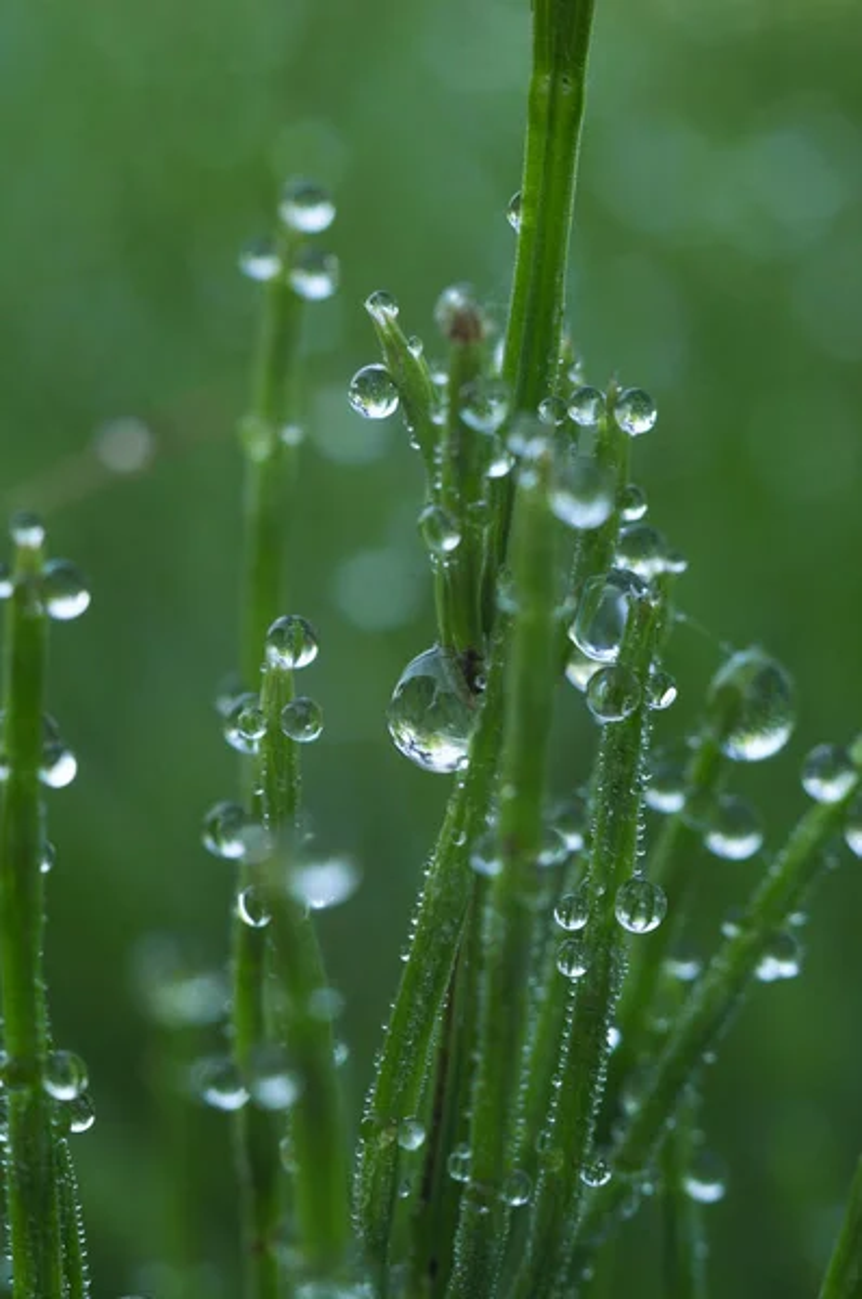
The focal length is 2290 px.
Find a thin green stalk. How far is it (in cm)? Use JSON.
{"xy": [425, 977], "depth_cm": 5.2}
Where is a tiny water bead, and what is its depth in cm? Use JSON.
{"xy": [432, 713], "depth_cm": 5.5}
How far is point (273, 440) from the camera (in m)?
0.063
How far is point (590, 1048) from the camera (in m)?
0.053
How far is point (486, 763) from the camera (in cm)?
5.2
